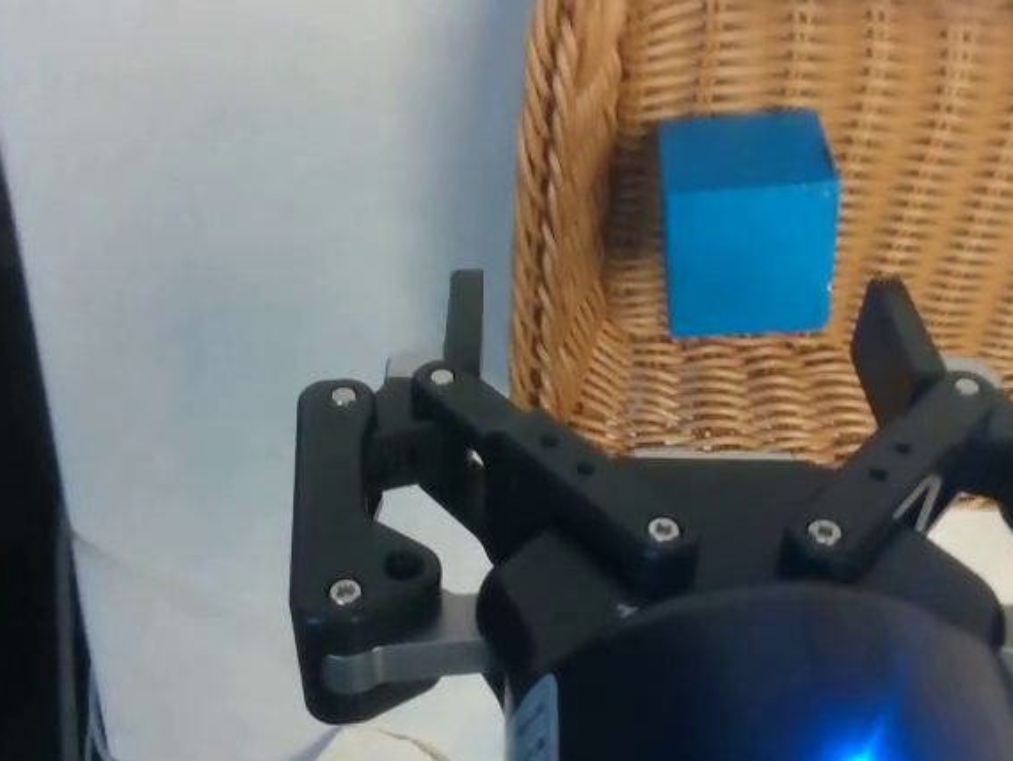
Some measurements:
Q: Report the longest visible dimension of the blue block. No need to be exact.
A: Best guess, 3 in.
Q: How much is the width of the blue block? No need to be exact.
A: Roughly 2 in.
